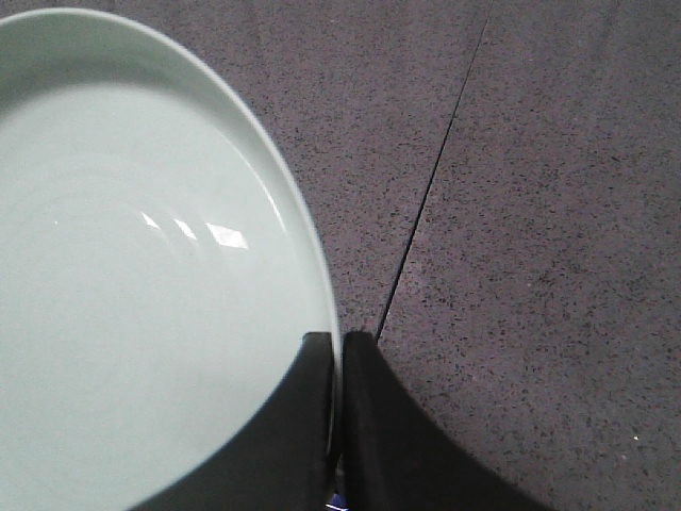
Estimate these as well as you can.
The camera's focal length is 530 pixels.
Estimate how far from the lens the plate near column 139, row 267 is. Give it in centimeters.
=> In camera coordinates, the plate near column 139, row 267 has a depth of 16.3 centimeters.
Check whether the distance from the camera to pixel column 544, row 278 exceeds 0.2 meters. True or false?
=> true
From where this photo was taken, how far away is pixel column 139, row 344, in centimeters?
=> Seen from the camera, pixel column 139, row 344 lies at a depth of 15.8 centimeters.
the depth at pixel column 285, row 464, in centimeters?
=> The estimated depth of pixel column 285, row 464 from the camera is 6.7 centimeters.
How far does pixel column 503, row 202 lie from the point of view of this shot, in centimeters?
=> Measured from the camera, pixel column 503, row 202 is 38.4 centimeters away.
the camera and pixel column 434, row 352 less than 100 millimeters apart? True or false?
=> false
